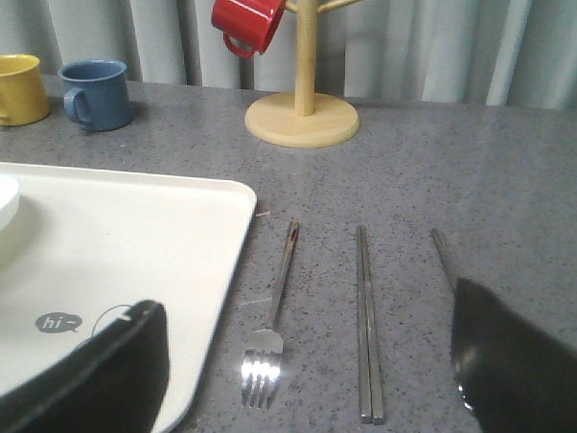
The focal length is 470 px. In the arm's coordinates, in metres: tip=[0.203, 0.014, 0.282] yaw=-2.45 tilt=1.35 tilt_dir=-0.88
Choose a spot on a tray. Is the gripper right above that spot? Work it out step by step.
Tray: pixel (97, 241)
Where the gripper would land: below the picture
Gap right in the picture: about -0.184 m
Gap up in the picture: about 0.240 m
Picture right, in the arm's axes = (cos(yaw), sin(yaw)) = (cos(-2.45), sin(-2.45)) = (-0.770, -0.638)
Picture up, in the arm's axes = (-sin(yaw), cos(yaw)) = (0.638, -0.770)
Move = gap right * picture right + gap up * picture up = -0.184 * (-0.770, -0.638) + 0.240 * (0.638, -0.770) = (0.295, -0.067) m
Target = tip + move = (0.203, 0.014) + (0.295, -0.067) = (0.498, -0.053) m
Distance to move = sqrt(0.295^2 + (-0.067)^2) = 0.303 m
Lined up (within 0.02 m)? 0.303 >= 0.02, so no
